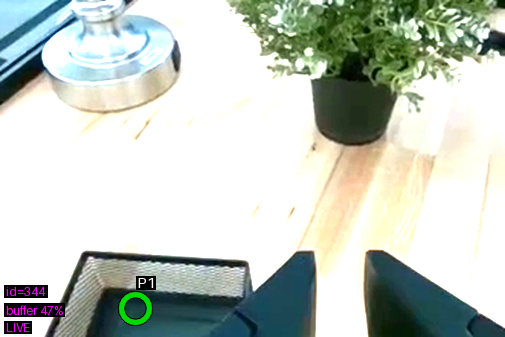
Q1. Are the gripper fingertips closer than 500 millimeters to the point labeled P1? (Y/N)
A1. Y

